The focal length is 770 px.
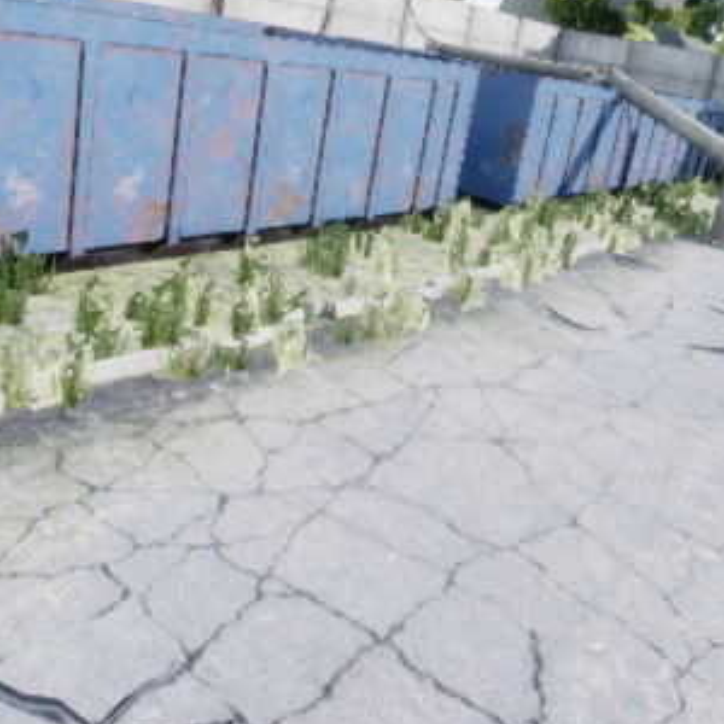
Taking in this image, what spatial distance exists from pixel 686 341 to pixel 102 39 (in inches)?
250

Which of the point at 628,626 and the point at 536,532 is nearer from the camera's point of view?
the point at 628,626

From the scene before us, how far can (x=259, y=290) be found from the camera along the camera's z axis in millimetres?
6264

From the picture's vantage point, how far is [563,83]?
12.0m

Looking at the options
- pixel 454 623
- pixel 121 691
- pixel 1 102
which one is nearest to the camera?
pixel 121 691

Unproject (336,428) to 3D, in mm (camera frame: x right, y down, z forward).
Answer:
(-149, 405, 5318)

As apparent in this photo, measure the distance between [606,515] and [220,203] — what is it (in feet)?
16.3

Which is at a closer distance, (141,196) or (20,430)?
(20,430)

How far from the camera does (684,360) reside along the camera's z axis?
296 inches

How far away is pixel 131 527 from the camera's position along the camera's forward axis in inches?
163

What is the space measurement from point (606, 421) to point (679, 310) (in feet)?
12.3

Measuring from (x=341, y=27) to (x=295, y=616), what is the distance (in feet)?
54.2

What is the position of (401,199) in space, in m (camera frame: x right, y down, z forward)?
(0.55, -2.22, 10.18)

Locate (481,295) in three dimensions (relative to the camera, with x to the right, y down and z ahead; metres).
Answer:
(1.26, -0.72, 7.97)

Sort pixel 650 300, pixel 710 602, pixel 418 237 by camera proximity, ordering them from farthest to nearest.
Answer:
pixel 418 237
pixel 650 300
pixel 710 602

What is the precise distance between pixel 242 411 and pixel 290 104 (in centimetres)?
408

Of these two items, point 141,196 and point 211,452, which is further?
point 141,196

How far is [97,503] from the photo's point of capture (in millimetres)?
4274

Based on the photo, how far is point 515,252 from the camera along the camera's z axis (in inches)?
377

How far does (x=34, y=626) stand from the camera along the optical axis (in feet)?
11.5

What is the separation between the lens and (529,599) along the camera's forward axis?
407 centimetres

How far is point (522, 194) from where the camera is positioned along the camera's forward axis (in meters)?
12.4

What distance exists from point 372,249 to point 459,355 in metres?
2.34
